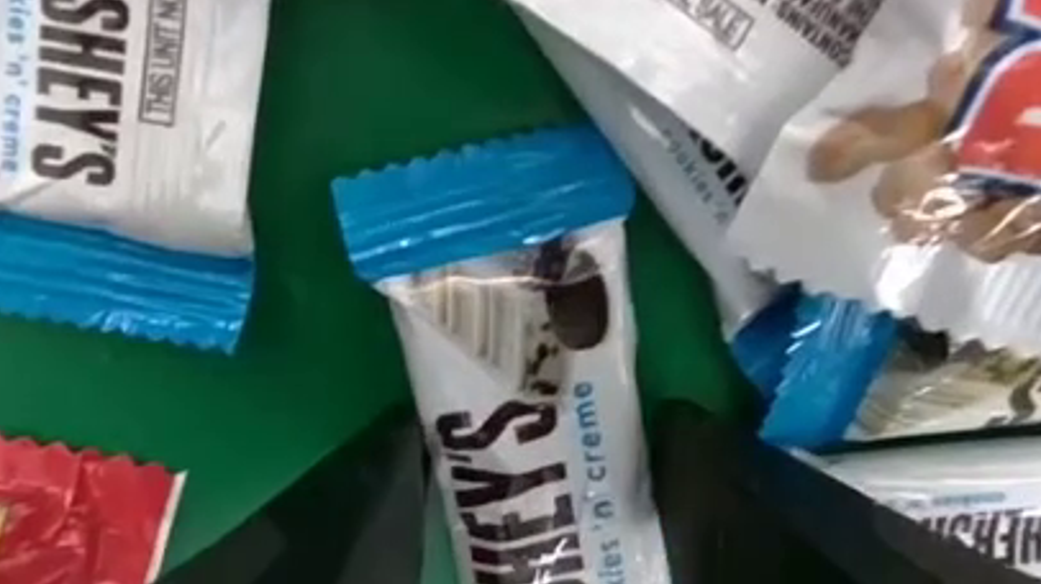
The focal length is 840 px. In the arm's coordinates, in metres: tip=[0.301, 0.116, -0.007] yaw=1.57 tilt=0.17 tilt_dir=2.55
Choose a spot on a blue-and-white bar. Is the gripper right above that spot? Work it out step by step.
Blue-and-white bar: pixel (529, 493)
Spot straight below the gripper: (528, 454)
Error right in the picture: about -0.001 m
Error up in the picture: about -0.002 m
Picture right, in the arm's axes = (cos(yaw), sin(yaw)) = (cos(1.57), sin(1.57)) = (0.001, 1.000)
Picture up, in the arm's axes = (-sin(yaw), cos(yaw)) = (-1.000, 0.001)
Move = error right * picture right + error up * picture up = -0.001 * (0.001, 1.000) + (-0.002) * (-1.000, 0.001) = (0.002, -0.001) m
New position = tip + move = (0.301, 0.116) + (0.002, -0.001) = (0.303, 0.115) m
Length of the move = sqrt(0.002^2 + (-0.001)^2) = 0.002 m
Lined up (within 0.02 m)? 0.002 < 0.02, so yes
